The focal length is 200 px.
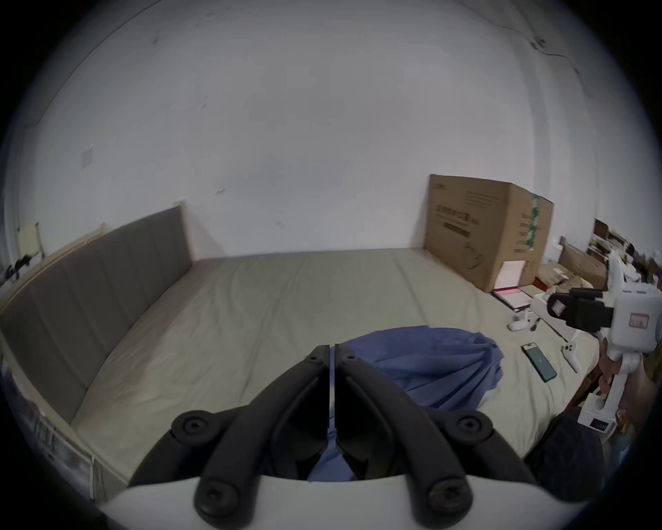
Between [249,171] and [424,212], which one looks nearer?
[249,171]

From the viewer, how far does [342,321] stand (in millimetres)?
577

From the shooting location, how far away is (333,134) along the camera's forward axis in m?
0.898

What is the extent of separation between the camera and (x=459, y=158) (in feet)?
3.319

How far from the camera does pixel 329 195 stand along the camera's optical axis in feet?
3.391

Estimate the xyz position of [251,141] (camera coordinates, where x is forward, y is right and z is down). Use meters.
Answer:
(0.849, -0.421, -0.660)

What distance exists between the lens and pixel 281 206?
102.0 cm

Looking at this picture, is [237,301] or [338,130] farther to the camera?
[338,130]

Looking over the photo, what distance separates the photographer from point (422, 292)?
0.720 m

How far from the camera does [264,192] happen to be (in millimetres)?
976

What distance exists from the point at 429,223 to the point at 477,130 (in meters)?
0.838

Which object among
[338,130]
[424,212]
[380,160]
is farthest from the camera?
[424,212]

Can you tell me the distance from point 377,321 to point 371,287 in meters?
0.205

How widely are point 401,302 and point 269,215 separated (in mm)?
810

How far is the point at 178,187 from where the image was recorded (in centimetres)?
86.8

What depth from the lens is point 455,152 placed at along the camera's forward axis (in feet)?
3.251

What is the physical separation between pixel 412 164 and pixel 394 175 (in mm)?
140

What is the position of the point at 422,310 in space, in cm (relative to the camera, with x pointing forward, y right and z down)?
(61.4, 31.3, 15.3)

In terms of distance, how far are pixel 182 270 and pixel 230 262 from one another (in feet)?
0.935

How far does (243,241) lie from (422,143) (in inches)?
48.44

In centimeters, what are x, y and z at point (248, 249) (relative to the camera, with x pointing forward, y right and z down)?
(109.1, -49.0, -9.6)

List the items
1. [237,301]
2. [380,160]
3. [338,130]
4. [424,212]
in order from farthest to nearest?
1. [424,212]
2. [380,160]
3. [338,130]
4. [237,301]

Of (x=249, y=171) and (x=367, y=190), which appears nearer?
(x=249, y=171)
